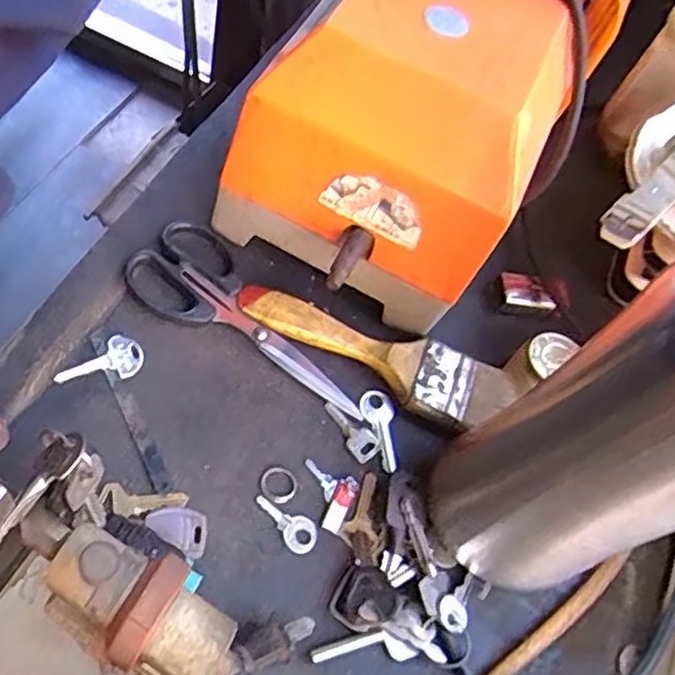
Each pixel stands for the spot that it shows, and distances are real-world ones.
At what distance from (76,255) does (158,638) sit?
118.2 cm

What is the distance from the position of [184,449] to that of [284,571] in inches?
3.31

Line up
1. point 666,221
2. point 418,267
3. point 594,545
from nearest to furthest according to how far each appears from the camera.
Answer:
point 594,545 < point 418,267 < point 666,221

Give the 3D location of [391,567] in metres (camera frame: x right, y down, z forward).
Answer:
(0.025, 0.122, 0.378)

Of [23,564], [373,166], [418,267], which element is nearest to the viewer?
[23,564]

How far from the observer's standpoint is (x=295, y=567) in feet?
1.20

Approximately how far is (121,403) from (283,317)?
11.2cm

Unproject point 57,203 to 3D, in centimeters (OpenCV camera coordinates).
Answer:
(-57.4, -27.6, 127.9)

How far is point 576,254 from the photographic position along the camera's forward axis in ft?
1.68

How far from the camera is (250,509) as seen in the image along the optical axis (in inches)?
14.62

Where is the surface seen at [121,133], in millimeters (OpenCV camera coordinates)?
(-481, -456, 1405)

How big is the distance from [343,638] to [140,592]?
0.17m

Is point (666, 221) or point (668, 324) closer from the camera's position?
point (668, 324)

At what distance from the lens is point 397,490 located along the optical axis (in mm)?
391

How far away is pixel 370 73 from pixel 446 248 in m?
0.10

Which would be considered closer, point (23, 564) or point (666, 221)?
point (23, 564)

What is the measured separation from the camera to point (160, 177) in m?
0.45

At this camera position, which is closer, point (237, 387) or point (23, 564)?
point (23, 564)

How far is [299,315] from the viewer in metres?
0.41

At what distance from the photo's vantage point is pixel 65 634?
0.28m

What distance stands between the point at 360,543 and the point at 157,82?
130.6 centimetres

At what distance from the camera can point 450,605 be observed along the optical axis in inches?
14.59

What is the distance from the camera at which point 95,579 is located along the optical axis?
205mm
